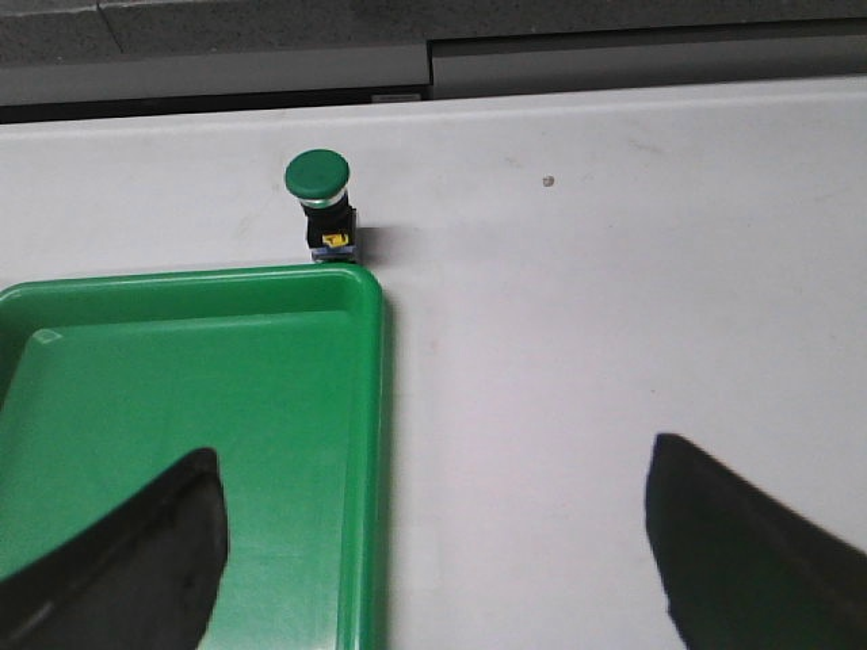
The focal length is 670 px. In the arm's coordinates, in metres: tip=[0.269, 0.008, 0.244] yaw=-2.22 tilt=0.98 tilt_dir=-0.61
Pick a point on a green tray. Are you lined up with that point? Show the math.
Green tray: pixel (254, 364)
Spot straight below the gripper: below the picture
Offset right in the picture ≈ -0.131 m
Offset up in the picture ≈ 0.169 m
Picture right, in the arm's axes = (cos(yaw), sin(yaw)) = (cos(-2.22), sin(-2.22)) = (-0.605, -0.797)
Picture up, in the arm's axes = (-sin(yaw), cos(yaw)) = (0.797, -0.605)
Move = offset right · picture right + offset up · picture up = -0.131 · (-0.605, -0.797) + 0.169 · (0.797, -0.605) = (0.214, 0.002) m
New position = tip + move = (0.269, 0.008) + (0.214, 0.002) = (0.483, 0.010) m
Length of the move = √(0.214² + 0.002²) = 0.214 m
Lined up (within 0.02 m)? 0.214 ≥ 0.02, so no
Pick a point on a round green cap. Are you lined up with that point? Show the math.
Round green cap: pixel (317, 175)
Spot straight below the gripper: below the picture
Offset right in the picture ≈ -0.079 m
Offset up in the picture ≈ 0.246 m
Picture right, in the arm's axes = (cos(yaw), sin(yaw)) = (cos(-2.22), sin(-2.22)) = (-0.605, -0.797)
Picture up, in the arm's axes = (-sin(yaw), cos(yaw)) = (0.797, -0.605)
Move = offset right · picture right + offset up · picture up = -0.079 · (-0.605, -0.797) + 0.246 · (0.797, -0.605) = (0.244, -0.086) m
New position = tip + move = (0.269, 0.008) + (0.244, -0.086) = (0.513, -0.078) m
Length of the move = √(0.244² + (-0.086)²) = 0.259 m
Lined up (within 0.02 m)? 0.259 ≥ 0.02, so no
